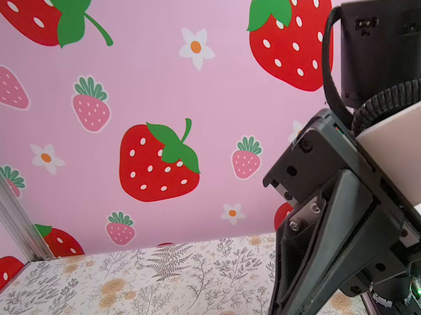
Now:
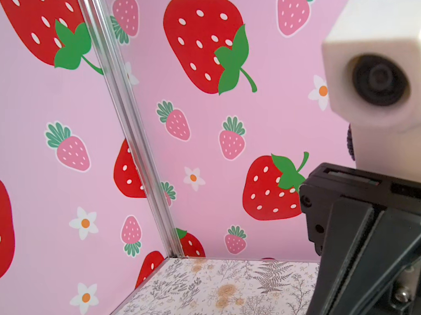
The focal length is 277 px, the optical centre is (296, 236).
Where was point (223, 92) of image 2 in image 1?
[66, 44]
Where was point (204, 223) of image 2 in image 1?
[74, 214]
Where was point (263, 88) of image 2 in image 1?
[120, 40]
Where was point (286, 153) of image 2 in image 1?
[164, 121]
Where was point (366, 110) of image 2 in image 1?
moved
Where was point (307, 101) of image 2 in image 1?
[178, 59]
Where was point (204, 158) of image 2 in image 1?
[56, 131]
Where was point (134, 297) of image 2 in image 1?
out of view
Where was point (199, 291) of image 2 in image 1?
[75, 294]
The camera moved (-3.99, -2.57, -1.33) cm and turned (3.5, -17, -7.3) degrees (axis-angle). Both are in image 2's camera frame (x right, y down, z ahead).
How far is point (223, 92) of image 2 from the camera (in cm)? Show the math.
Match in image 1: (66, 44)
Lens distortion: small, but non-square pixels can throw off triangulation
Estimated depth ~ 62.0 cm
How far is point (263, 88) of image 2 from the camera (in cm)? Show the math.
Match in image 1: (120, 40)
Lens distortion: small, but non-square pixels can throw off triangulation
Estimated depth ~ 59.7 cm
